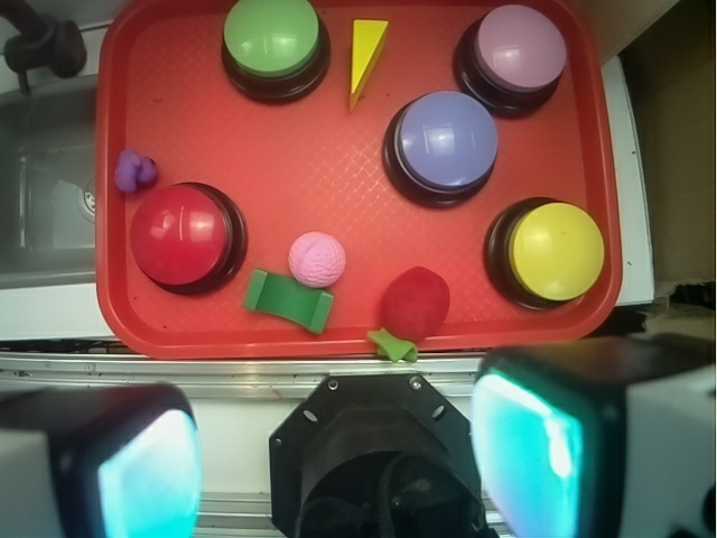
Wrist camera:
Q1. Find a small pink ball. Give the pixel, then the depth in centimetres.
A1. <316, 258>, 26 centimeters

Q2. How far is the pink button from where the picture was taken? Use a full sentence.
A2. In camera coordinates, the pink button has a depth of 26 centimeters.

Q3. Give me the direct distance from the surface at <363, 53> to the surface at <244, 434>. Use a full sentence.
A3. The distance of the surface at <363, 53> from the surface at <244, 434> is about 30 centimeters.

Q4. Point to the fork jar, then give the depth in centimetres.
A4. I can't spot any fork jar.

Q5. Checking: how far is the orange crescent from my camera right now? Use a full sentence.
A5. This image doesn't seem to have an orange crescent in it.

